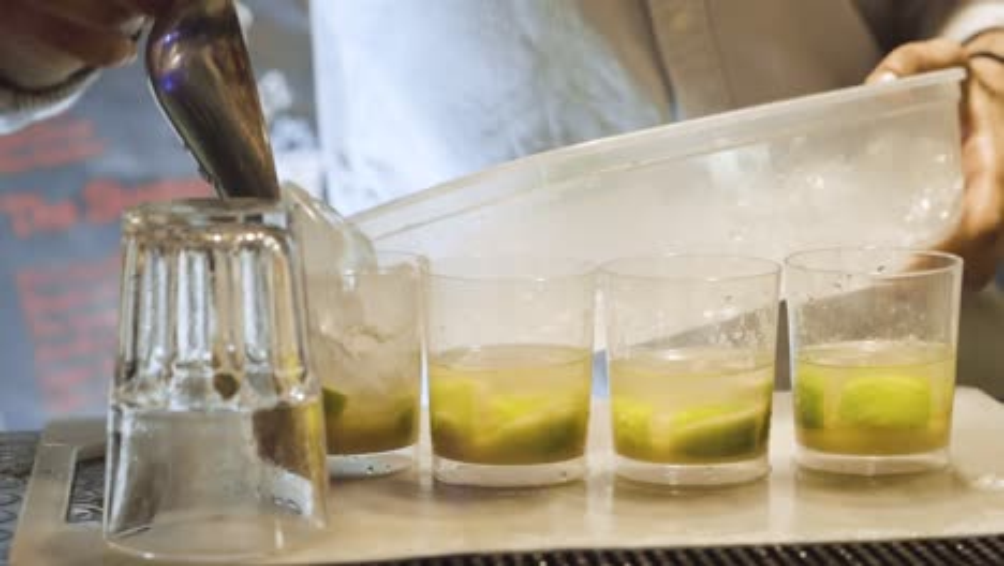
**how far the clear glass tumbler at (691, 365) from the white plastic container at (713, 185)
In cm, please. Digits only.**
9.8

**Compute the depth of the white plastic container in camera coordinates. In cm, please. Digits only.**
105.7

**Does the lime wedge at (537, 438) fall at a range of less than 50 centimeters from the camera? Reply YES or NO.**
NO

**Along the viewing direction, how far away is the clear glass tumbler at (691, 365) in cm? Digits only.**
100.0

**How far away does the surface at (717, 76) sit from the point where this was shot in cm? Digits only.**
125.2

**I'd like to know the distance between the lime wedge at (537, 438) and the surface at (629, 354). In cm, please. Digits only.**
5.6

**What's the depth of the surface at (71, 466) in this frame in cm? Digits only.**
103.8

